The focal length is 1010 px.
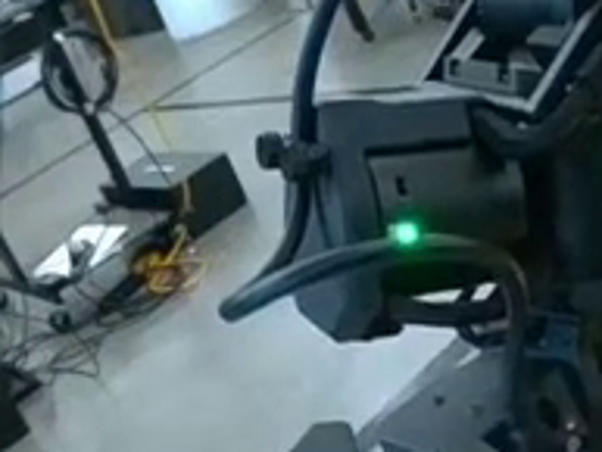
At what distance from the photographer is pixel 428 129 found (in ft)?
1.027

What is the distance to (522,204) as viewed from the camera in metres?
0.327

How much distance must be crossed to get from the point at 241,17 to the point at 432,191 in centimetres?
601.4

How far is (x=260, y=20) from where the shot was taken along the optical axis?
6062mm

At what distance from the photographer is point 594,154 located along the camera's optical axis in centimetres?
32.9

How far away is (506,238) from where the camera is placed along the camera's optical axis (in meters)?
0.326

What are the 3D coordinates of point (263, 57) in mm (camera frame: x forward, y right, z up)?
(5391, -197, 875)

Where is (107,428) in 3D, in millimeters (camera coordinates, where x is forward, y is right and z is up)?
(2866, -554, -582)

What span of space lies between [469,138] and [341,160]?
0.044 m

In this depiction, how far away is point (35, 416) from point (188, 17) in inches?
135.73

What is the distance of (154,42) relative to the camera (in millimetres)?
6373

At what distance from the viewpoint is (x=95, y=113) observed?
3923mm

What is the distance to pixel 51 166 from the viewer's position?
4922mm

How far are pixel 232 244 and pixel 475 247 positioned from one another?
11.433 feet

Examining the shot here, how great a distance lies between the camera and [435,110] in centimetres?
31.4

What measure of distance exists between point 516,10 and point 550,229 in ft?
0.244

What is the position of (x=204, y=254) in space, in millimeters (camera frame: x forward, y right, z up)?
(3792, -362, -110)
